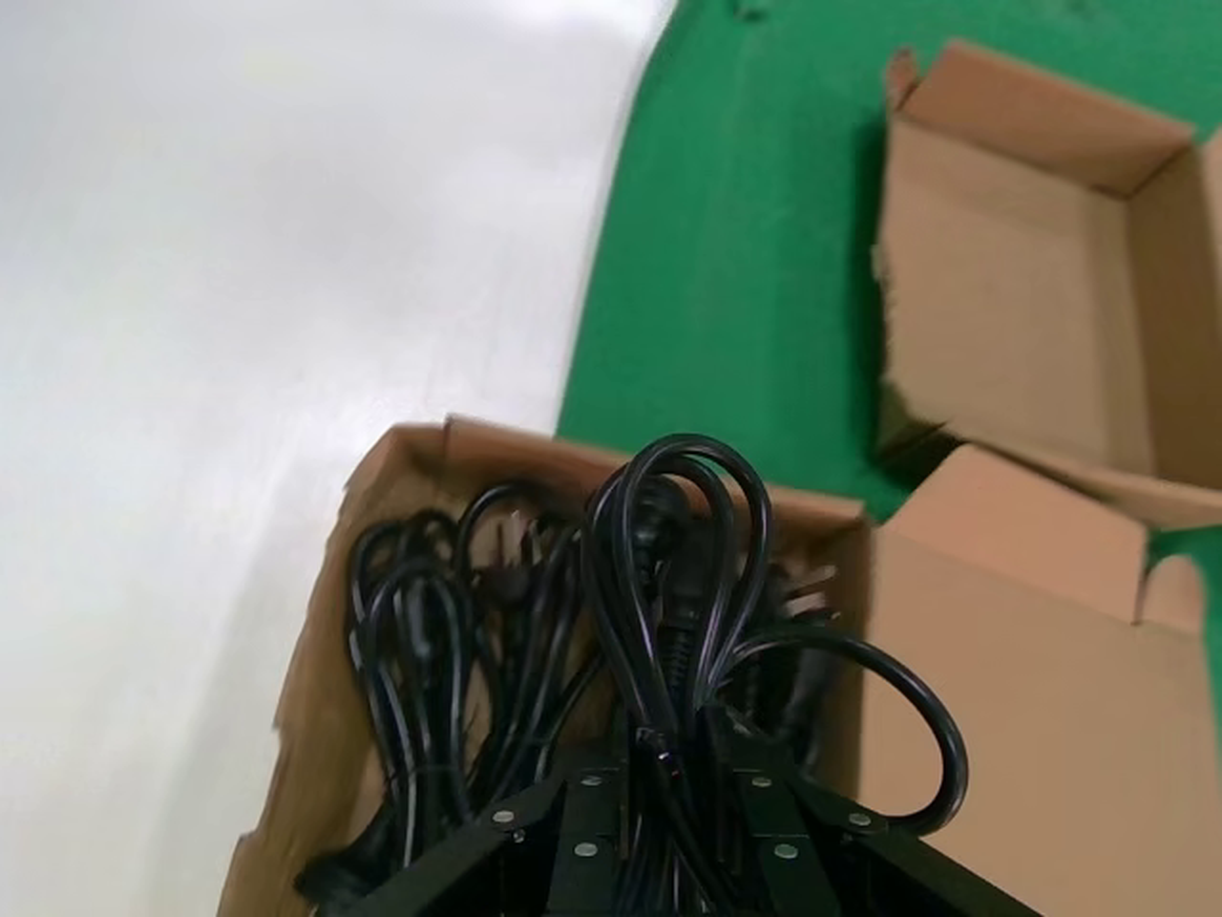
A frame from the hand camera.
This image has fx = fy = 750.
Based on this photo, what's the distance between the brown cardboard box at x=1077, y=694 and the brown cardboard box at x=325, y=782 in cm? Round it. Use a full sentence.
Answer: The brown cardboard box at x=325, y=782 lies at a distance from the brown cardboard box at x=1077, y=694 of about 33cm.
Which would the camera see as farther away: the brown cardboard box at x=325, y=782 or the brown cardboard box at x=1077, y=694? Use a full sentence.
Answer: Of the brown cardboard box at x=325, y=782 and the brown cardboard box at x=1077, y=694, the more distant from the viewpoint is the brown cardboard box at x=1077, y=694.
